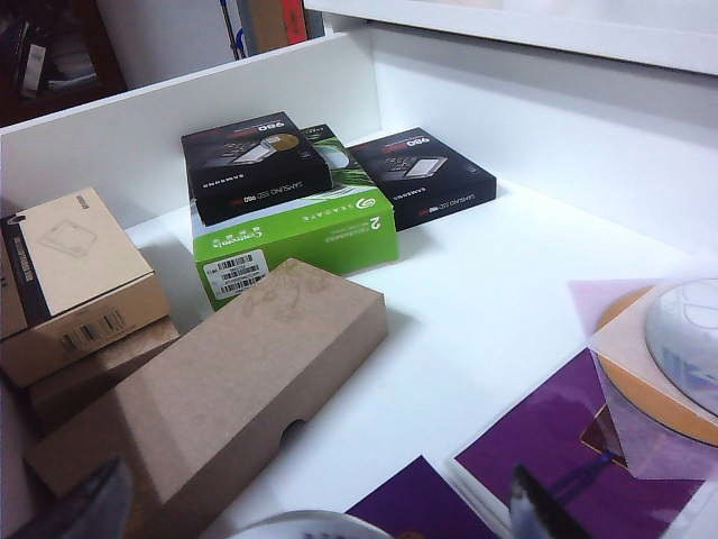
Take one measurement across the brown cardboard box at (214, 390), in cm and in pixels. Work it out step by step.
Real size ~ 8.7 cm
Opposite edges: (178, 341), (268, 463)
Size in pixels = sqrt((268 - 178)**2 + (463 - 341)**2) = 152 px
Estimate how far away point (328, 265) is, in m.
0.370
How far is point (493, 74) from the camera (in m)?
0.422
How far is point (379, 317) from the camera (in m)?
0.314
